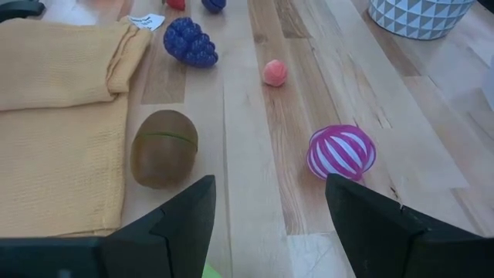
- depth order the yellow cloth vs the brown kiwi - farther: The yellow cloth.
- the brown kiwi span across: 5 cm.
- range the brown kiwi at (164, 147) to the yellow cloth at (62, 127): 13 cm.
